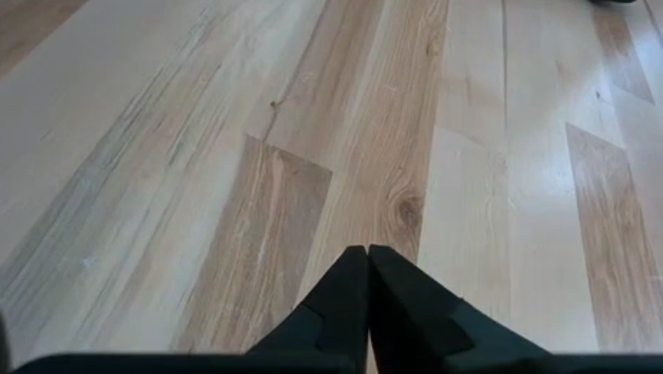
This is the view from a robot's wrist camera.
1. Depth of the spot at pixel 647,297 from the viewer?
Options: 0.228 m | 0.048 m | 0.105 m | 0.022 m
0.228 m
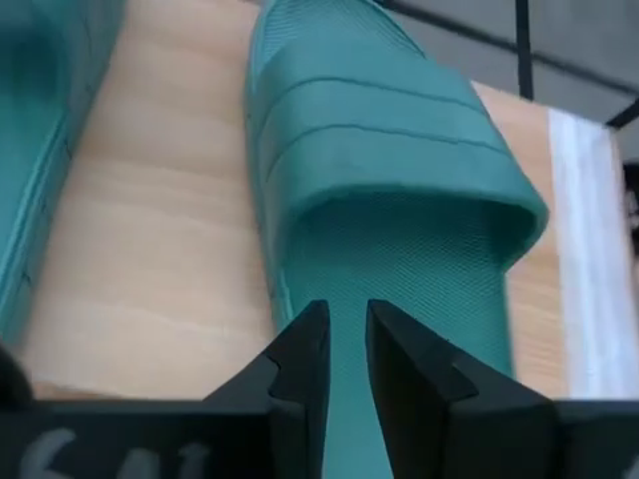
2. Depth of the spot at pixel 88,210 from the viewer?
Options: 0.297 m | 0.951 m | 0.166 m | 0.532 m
0.166 m
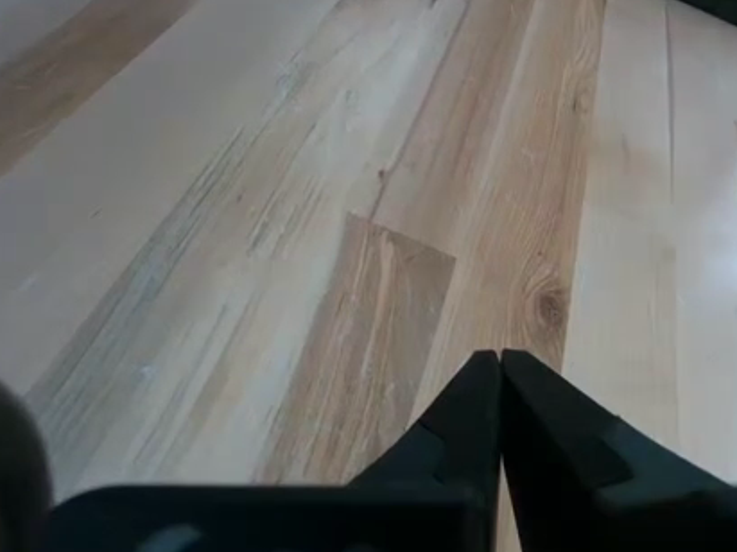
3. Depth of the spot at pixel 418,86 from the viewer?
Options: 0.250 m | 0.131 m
0.250 m
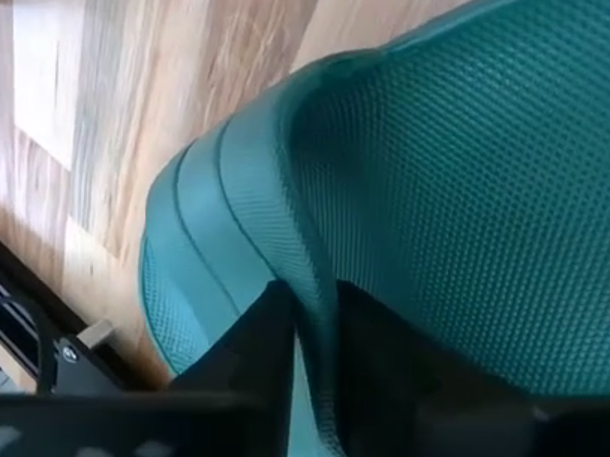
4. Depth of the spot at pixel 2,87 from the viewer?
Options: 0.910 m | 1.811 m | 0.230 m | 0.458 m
0.230 m
